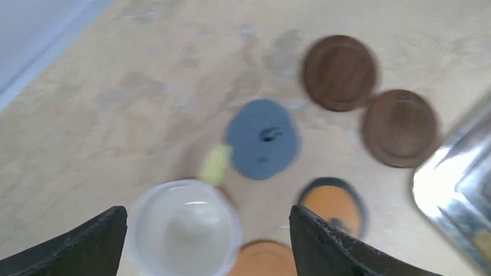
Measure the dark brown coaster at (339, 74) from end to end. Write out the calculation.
True span ≈ 8.9 cm
Edges: (323, 106), (356, 40)
Span in pixels = √((356 − 323)² + (106 − 40)²) = 74 px
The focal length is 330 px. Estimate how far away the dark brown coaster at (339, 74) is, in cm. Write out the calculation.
Distance = focal length × true span ÷ span in pixels = 330 × 8.9 ÷ 74 = 39.7 cm
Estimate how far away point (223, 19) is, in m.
0.385
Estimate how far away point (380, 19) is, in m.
0.388
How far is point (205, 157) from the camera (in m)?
0.370
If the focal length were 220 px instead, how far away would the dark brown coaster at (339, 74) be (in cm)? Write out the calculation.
Distance = focal length × true span ÷ span in pixels = 220 × 8.9 ÷ 74 = 26.5 cm
